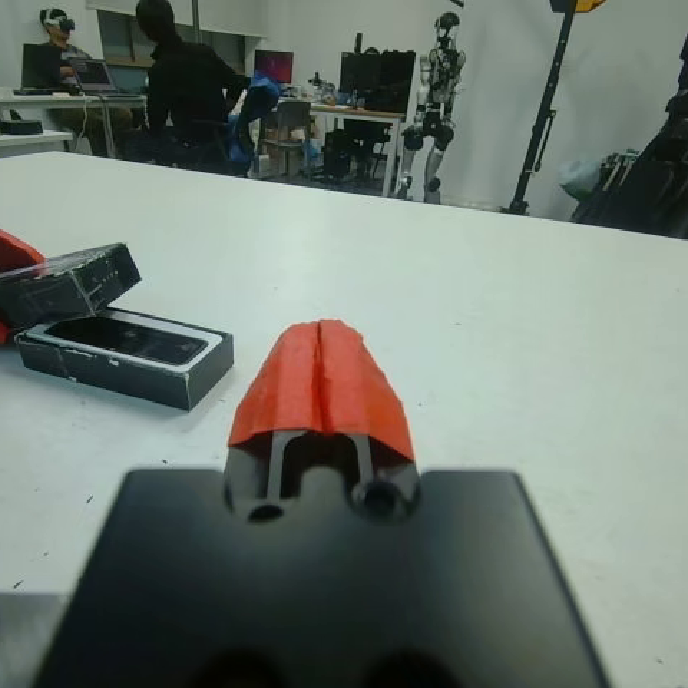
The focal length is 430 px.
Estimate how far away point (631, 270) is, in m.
0.43
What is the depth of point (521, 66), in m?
2.35
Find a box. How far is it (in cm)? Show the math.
Position in the image: (155, 359)
Opposite edges: (28, 331), (222, 375)
Apparent size = √((222 - 28)² + (375 - 331)²) = 199 px
Actual size ≈ 10.6 cm
Depth = focal length · actual size / apparent size = 430 · 10.6 / 199 = 22.9 cm
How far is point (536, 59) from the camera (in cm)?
231.3
